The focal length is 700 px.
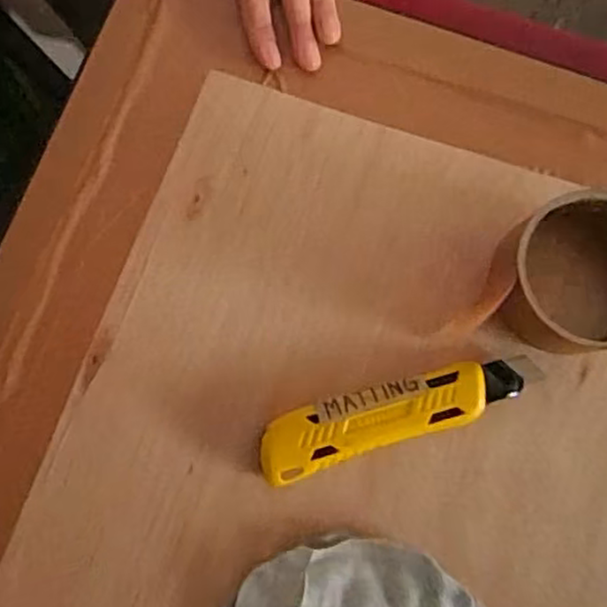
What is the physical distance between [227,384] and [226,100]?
171 mm

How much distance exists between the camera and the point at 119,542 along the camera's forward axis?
388 mm

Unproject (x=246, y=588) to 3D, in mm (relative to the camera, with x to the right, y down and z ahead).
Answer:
(-31, 150, 384)

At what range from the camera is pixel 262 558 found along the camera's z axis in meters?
0.386

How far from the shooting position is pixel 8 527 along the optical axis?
1.276ft

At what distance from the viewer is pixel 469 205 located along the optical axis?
0.421 m

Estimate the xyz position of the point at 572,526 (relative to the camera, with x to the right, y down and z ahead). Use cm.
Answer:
(14.5, 11.9, 39.8)

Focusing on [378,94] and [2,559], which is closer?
[2,559]

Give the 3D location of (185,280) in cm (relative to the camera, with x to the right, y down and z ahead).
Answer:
(-7.0, -1.4, 41.0)

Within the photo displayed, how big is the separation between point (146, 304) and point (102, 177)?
0.271ft

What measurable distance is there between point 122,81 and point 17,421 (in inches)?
8.29

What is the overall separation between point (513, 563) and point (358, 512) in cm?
8.7

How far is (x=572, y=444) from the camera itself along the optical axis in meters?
0.405

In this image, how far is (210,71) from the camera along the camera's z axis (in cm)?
42.2

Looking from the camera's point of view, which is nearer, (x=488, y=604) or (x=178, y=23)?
(x=488, y=604)

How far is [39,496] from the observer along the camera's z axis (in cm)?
39.0

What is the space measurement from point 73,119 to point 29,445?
193 millimetres

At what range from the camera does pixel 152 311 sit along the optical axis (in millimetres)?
406

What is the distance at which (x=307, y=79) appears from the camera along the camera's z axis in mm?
426

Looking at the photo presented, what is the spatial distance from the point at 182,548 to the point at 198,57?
0.938 feet
